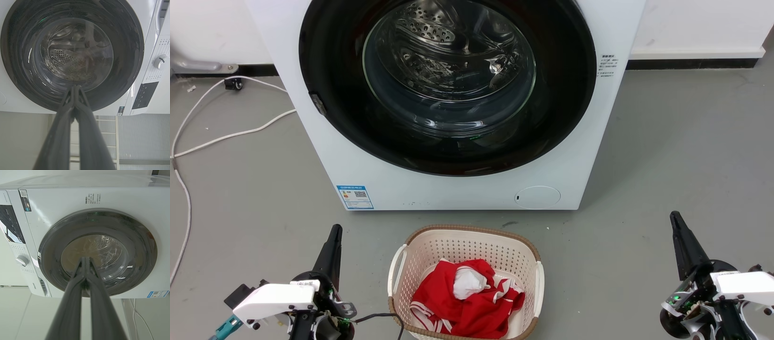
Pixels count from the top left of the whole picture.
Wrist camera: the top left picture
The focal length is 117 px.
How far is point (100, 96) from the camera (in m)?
0.495
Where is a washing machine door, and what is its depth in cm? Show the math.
Position in the image: (20, 58)
Endpoints: (1, 55), (143, 55)
Span in the image = 143 - 1 = 142 px
True span ~ 49.4 cm
Distance from the camera = focal length * true span / span in the image = 117 * 49.4 / 142 = 40.7 cm
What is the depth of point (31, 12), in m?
0.342
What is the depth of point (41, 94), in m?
0.504
